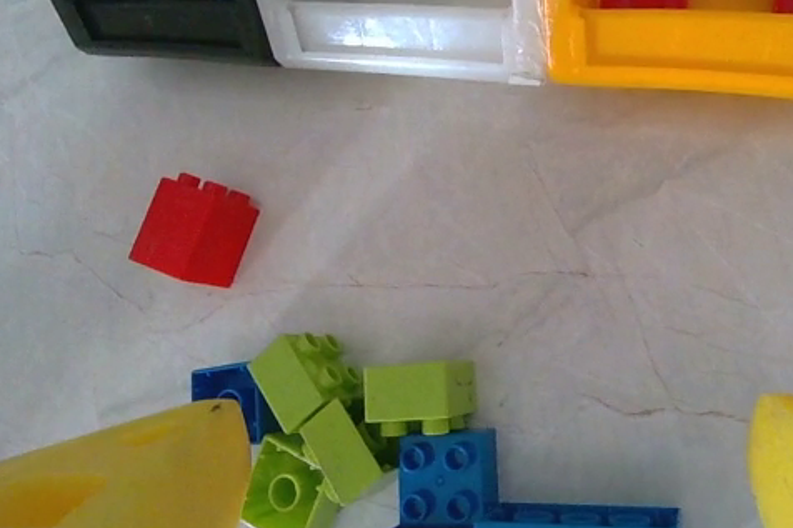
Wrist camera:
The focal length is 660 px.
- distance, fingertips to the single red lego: 0.219 meters
